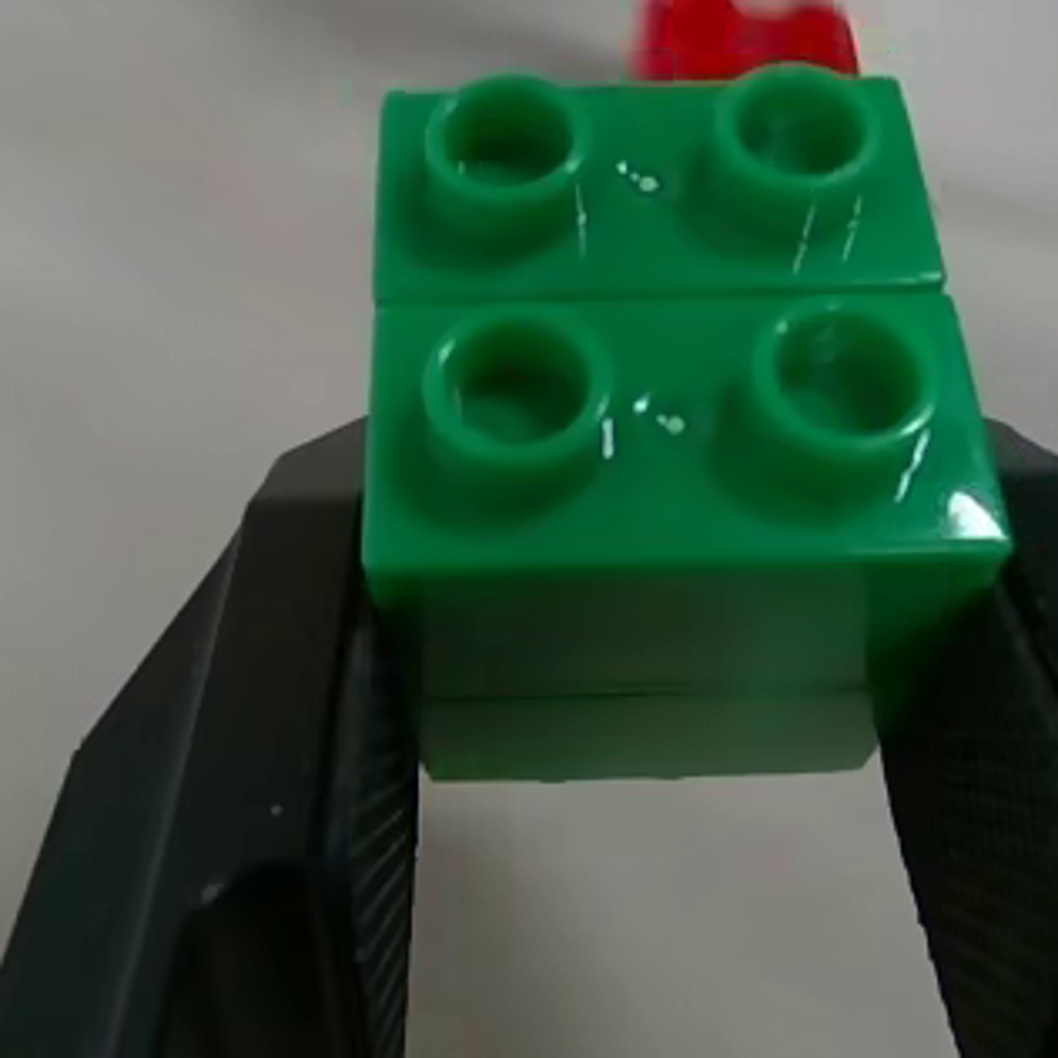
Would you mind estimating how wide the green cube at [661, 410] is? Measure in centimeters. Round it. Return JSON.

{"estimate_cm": 3}

